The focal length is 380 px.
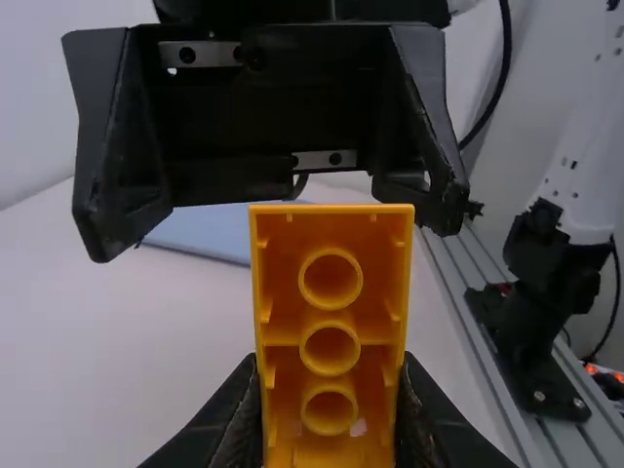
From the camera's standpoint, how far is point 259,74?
0.14m

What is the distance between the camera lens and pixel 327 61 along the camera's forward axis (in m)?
0.14

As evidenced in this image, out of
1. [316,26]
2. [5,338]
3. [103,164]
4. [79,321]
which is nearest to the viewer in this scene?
[103,164]

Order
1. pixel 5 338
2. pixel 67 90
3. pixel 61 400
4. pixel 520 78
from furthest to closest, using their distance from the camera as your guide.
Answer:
1. pixel 520 78
2. pixel 67 90
3. pixel 5 338
4. pixel 61 400

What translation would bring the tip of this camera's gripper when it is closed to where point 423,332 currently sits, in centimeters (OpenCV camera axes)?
(13.6, 9.2, 40.8)

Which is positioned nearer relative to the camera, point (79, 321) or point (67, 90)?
point (79, 321)

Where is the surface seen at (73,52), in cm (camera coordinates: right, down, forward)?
(-7.2, -5.4, 10.9)

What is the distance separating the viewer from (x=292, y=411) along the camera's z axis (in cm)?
8.5

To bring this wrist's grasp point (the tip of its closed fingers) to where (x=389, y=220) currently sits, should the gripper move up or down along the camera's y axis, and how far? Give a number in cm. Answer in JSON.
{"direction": "up", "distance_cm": 3.8}

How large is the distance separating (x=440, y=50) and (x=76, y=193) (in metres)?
0.11

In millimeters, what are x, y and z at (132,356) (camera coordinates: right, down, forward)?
(-183, 115, 367)

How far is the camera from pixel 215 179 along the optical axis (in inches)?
6.13

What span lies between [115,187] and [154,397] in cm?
30.0

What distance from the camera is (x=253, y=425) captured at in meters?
0.08

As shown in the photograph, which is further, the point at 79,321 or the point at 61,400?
the point at 79,321

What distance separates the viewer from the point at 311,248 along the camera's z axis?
7.6 cm

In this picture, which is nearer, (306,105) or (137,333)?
(306,105)

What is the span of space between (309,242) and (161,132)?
105mm

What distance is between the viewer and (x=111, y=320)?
402mm

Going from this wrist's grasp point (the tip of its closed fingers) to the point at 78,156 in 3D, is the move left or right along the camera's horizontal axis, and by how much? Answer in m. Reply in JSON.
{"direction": "left", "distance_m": 0.057}

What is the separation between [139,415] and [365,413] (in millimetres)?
301

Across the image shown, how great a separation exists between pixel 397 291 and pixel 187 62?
0.12 metres

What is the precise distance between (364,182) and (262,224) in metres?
0.92

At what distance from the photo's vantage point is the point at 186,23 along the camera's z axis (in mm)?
138

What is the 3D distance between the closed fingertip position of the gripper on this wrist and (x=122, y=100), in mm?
91

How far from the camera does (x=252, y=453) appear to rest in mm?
82

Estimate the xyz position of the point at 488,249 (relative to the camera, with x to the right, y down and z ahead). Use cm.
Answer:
(32.8, 2.2, 73.8)
